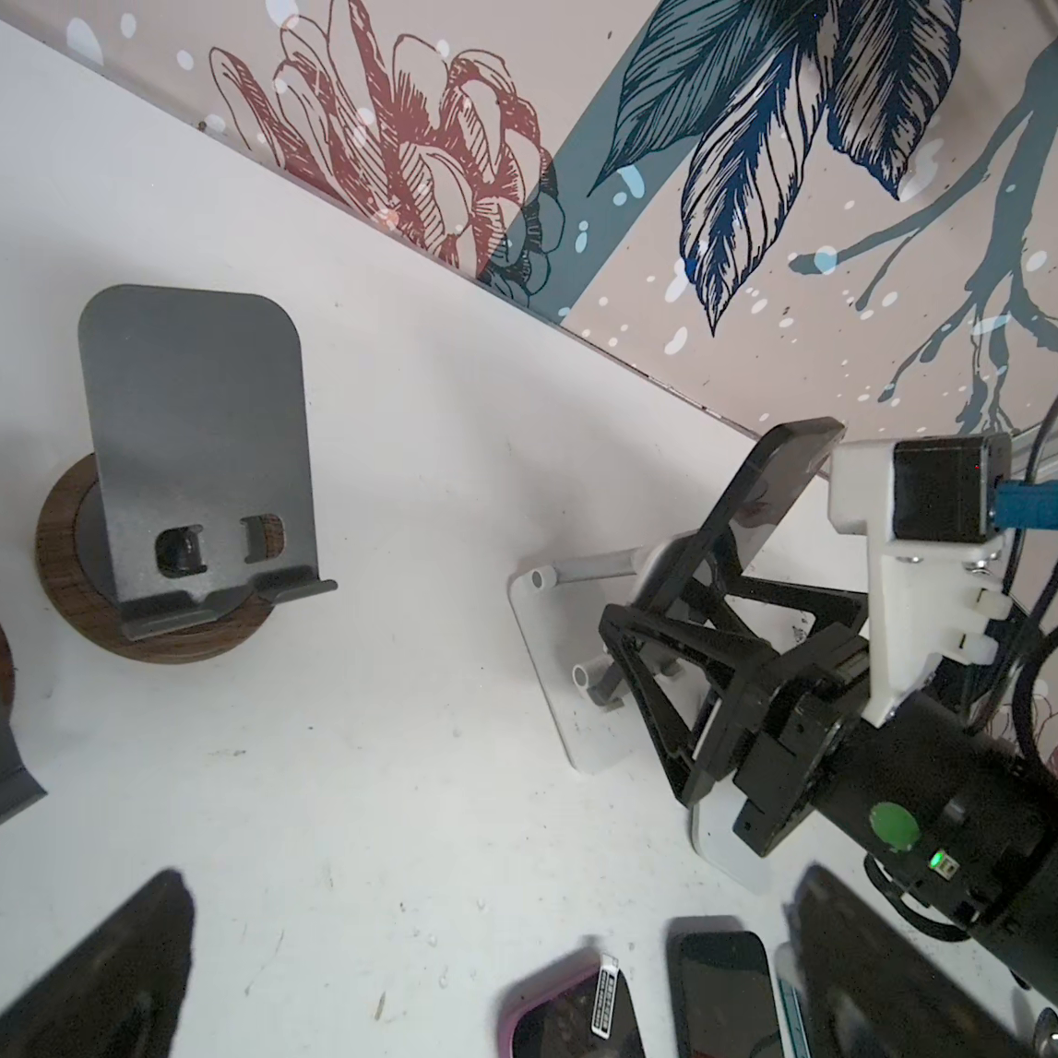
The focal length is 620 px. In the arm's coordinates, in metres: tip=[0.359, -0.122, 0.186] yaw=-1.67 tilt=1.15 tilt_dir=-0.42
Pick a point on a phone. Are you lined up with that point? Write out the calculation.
Phone: pixel (575, 1051)
Going straight down, the gripper lands at: (198, 941)
Offset right in the picture ~ 0.158 m
Offset up in the picture ~ -0.035 m
Picture right, in the arm's axes = (cos(yaw), sin(yaw)) = (cos(-1.67), sin(-1.67)) = (-0.099, -0.995)
Picture up, in the arm's axes = (-sin(yaw), cos(yaw)) = (0.995, -0.099)
Move = offset right * picture right + offset up * picture up = 0.158 * (-0.099, -0.995) + (-0.035) * (0.995, -0.099) = (-0.050, -0.154) m
Goal = tip + move = (0.359, -0.122) + (-0.050, -0.154) = (0.309, -0.276) m
Length of the move = sqrt((-0.050)**2 + (-0.154)**2) = 0.162 m
Lined up (within 0.02 m)? 0.162 >= 0.02, so no
